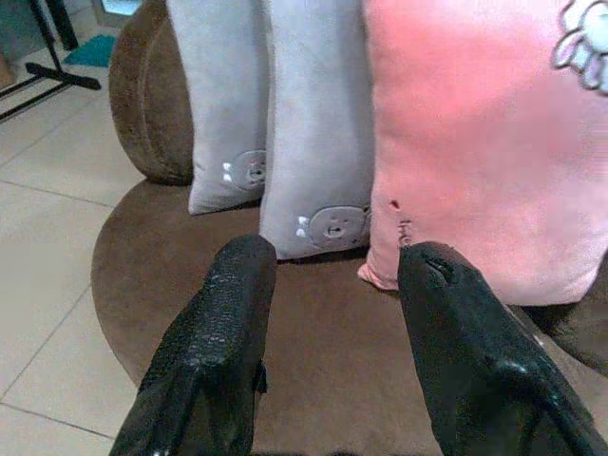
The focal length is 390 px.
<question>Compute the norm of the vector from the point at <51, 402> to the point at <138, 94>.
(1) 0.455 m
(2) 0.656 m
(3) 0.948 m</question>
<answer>(2) 0.656 m</answer>
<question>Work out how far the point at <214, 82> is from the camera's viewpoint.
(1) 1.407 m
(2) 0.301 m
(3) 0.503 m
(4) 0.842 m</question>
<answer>(3) 0.503 m</answer>
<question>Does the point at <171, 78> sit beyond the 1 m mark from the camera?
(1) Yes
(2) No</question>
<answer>(2) No</answer>
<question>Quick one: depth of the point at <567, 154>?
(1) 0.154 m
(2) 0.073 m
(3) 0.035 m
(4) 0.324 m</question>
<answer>(4) 0.324 m</answer>
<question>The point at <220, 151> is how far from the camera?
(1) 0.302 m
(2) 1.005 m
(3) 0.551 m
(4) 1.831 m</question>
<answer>(3) 0.551 m</answer>
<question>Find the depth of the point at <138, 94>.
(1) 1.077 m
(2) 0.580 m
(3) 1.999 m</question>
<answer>(2) 0.580 m</answer>
